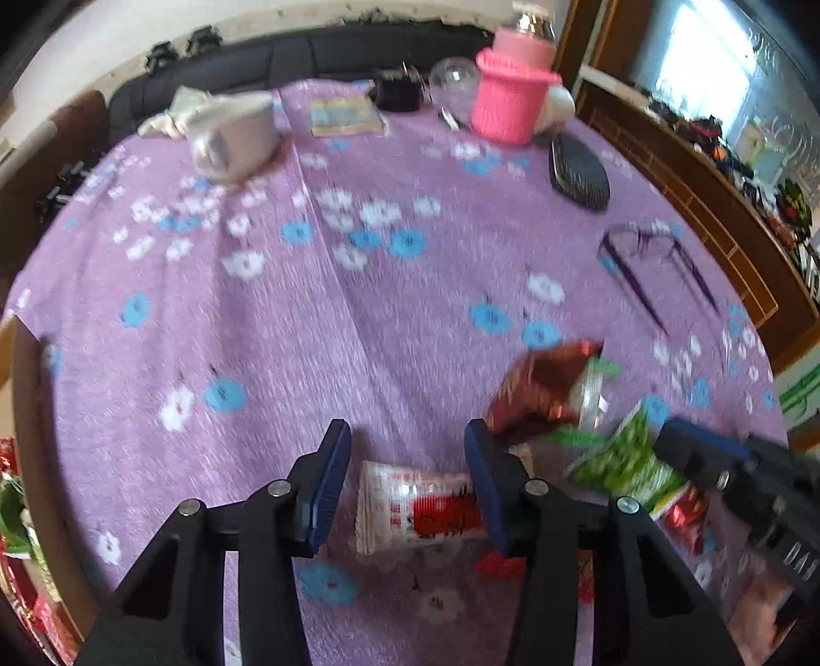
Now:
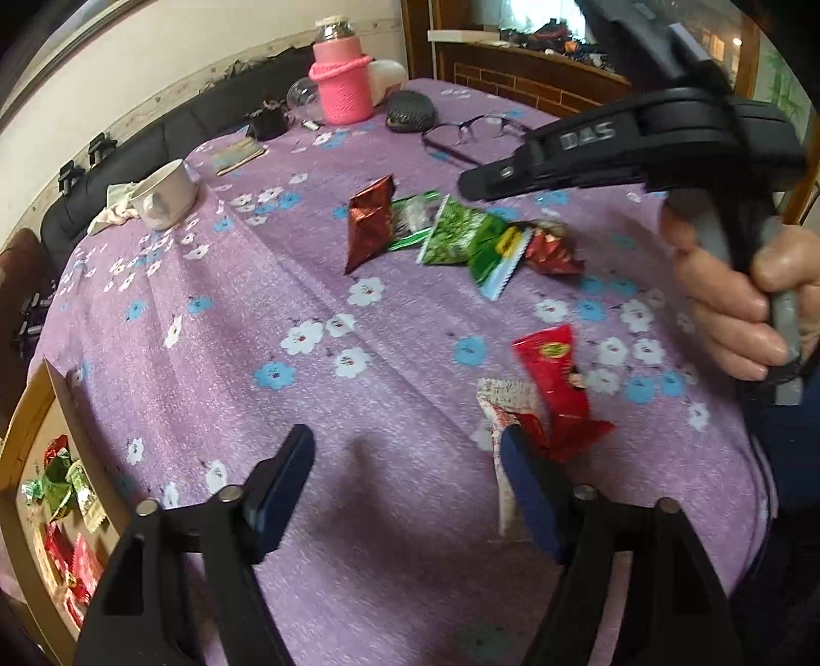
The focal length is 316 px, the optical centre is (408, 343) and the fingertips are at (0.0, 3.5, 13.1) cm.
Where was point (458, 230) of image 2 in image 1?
[636, 482]
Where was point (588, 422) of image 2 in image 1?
out of view
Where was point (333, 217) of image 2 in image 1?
[468, 320]
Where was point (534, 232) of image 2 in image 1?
[689, 491]
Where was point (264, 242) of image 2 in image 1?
[354, 316]
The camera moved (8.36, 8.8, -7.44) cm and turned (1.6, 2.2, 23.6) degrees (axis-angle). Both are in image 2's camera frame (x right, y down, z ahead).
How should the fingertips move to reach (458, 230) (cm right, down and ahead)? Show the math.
In image 1: (636, 482)
Lens distortion: too large to triangulate
Depth by eye ≈ 18.9 cm
Right of the camera ≈ 3.2 cm
Down from the camera ≈ -7.2 cm
Offset = (right, down, depth) - fingertips = (3.2, -7.2, 18.9) - (0.0, 3.5, 13.1) = (3.2, -10.7, 5.8) cm
Would the fingertips close on that exact spot? no
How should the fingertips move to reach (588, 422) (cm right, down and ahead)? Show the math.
In image 1: out of view, so can't triangulate
Depth by eye ≈ 12.9 cm
Right of the camera ≈ 8.6 cm
Down from the camera ≈ 3.7 cm
Offset = (right, down, depth) - fingertips = (8.6, 3.7, 12.9) - (0.0, 3.5, 13.1) = (8.6, 0.2, -0.2) cm
Would the fingertips close on that exact spot? no
